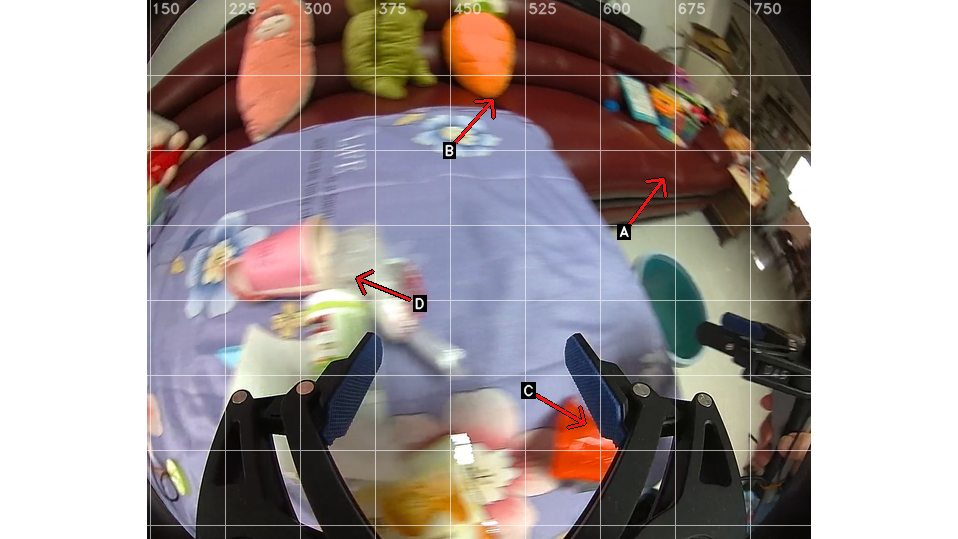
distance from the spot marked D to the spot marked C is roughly 0.22 m
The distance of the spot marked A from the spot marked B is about 0.66 m.
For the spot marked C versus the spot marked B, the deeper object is the spot marked B.
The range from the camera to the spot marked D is 0.18 m.
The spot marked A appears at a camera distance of 0.68 m.
